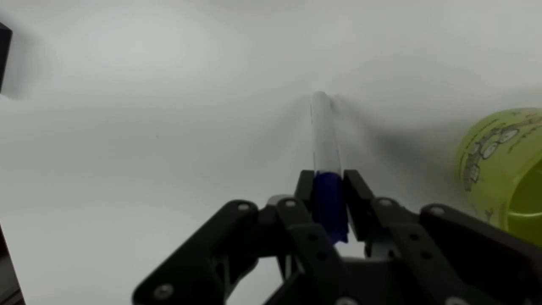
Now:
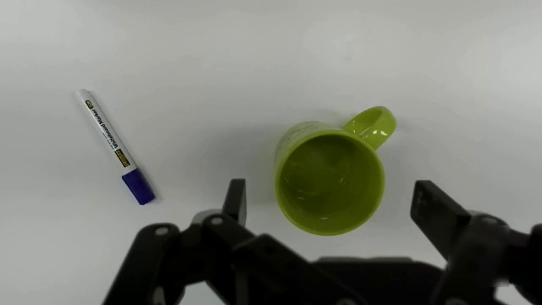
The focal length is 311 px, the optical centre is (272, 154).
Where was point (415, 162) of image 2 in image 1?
out of view
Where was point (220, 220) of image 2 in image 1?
on the gripper
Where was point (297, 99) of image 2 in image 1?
[485, 79]
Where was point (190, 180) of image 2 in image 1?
hidden
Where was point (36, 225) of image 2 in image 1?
hidden
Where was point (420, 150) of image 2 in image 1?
out of view
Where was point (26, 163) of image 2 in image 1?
[168, 192]
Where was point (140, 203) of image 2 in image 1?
hidden
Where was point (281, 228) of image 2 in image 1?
hidden
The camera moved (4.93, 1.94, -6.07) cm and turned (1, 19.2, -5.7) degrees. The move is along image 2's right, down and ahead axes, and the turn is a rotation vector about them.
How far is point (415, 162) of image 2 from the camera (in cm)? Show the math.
Same point in image 1: out of view, so can't triangulate
Estimated depth ≈ 34.0 cm
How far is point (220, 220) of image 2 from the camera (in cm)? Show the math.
Same point in image 1: it moves with the camera, so can't triangulate
Estimated depth ≈ 11.5 cm
